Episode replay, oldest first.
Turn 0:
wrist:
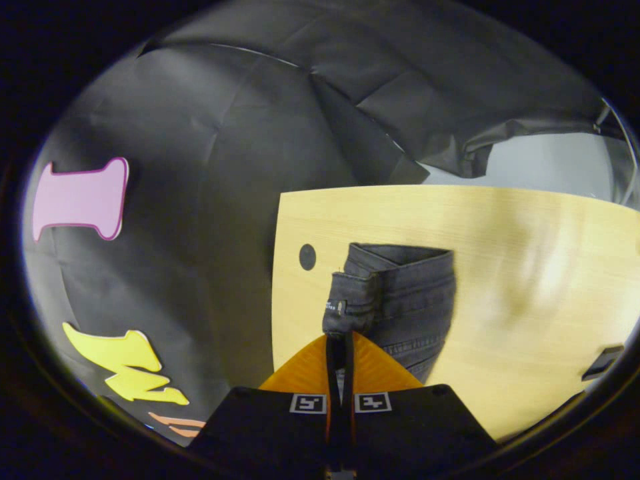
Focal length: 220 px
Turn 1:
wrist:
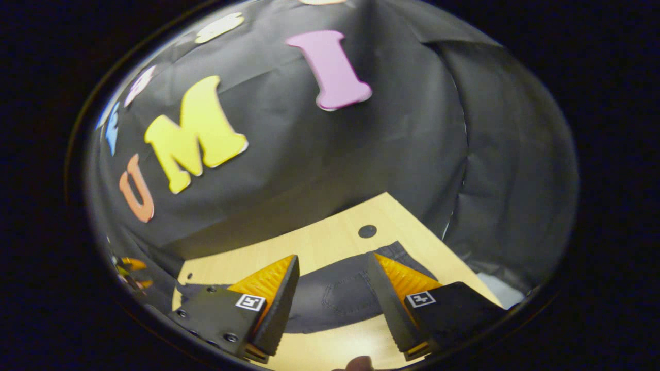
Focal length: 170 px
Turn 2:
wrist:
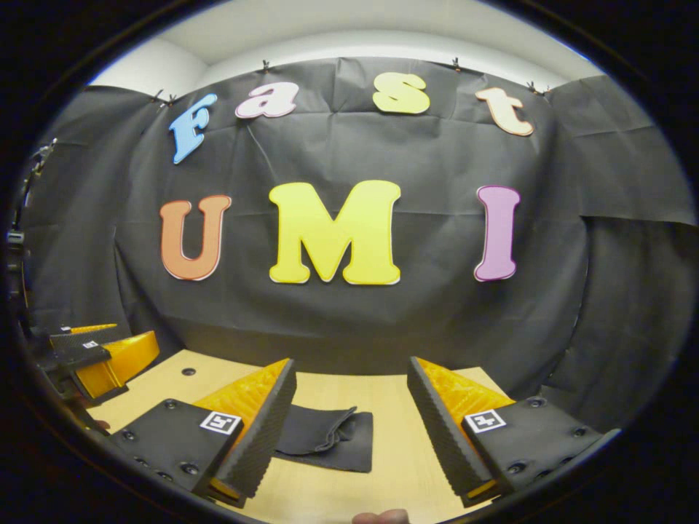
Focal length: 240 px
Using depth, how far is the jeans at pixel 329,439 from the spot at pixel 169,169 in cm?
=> 104.3 cm
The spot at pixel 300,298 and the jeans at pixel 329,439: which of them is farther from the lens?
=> The spot at pixel 300,298
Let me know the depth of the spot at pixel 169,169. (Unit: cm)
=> 59.5 cm
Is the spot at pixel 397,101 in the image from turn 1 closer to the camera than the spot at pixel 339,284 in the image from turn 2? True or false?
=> True
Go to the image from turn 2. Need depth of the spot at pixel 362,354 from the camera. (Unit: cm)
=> 65.7 cm
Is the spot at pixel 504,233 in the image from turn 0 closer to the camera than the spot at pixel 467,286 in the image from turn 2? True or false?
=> True
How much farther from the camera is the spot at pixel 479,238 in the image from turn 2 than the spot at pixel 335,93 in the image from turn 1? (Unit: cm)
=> 23.0 cm
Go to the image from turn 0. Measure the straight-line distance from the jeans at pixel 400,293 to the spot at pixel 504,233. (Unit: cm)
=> 14.1 cm
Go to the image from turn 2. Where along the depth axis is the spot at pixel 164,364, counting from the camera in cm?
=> 55.4 cm
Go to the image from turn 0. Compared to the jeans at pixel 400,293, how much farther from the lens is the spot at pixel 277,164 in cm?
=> 27.1 cm
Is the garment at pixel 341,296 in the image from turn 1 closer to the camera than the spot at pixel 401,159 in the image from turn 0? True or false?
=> True
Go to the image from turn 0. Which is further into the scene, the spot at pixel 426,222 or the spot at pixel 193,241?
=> The spot at pixel 193,241
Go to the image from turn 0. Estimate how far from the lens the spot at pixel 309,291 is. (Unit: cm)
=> 43.2 cm
